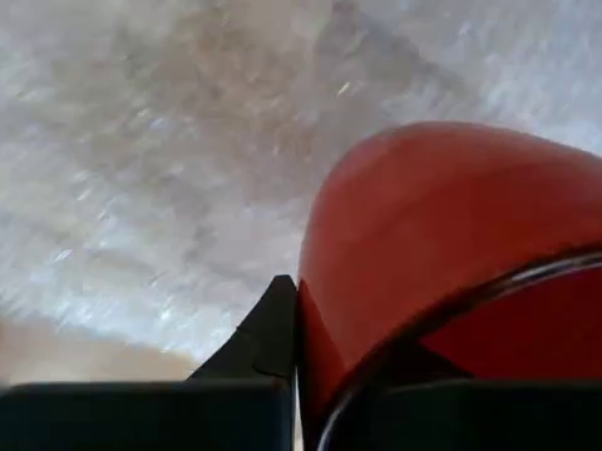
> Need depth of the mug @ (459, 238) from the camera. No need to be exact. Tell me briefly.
The range from the camera to the mug @ (459, 238) is 7cm.
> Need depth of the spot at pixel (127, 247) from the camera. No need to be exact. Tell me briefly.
The range from the camera to the spot at pixel (127, 247) is 17cm.
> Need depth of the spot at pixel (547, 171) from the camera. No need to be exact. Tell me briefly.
The range from the camera to the spot at pixel (547, 171) is 8cm.
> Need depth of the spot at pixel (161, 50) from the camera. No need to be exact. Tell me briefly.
The range from the camera to the spot at pixel (161, 50) is 14cm.
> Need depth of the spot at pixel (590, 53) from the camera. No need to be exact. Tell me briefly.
The range from the camera to the spot at pixel (590, 53) is 18cm.
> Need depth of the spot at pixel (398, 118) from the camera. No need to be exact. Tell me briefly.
The range from the camera to the spot at pixel (398, 118) is 17cm.
